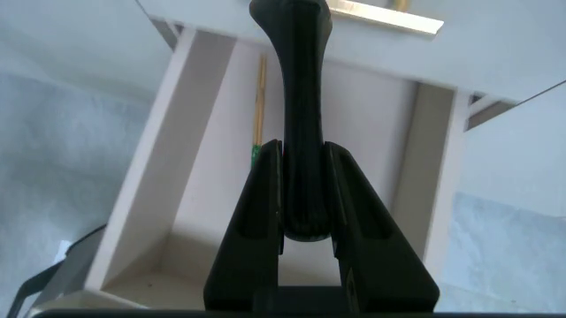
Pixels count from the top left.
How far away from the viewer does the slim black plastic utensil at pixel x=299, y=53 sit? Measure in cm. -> 14 centimetres
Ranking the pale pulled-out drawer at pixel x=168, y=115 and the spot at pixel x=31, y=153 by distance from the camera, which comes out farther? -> the spot at pixel x=31, y=153
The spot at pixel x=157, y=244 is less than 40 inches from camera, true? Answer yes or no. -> yes
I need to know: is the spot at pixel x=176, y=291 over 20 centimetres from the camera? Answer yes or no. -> yes
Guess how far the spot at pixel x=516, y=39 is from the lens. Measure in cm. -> 24 centimetres
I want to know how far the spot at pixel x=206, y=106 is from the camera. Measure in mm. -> 451 millimetres
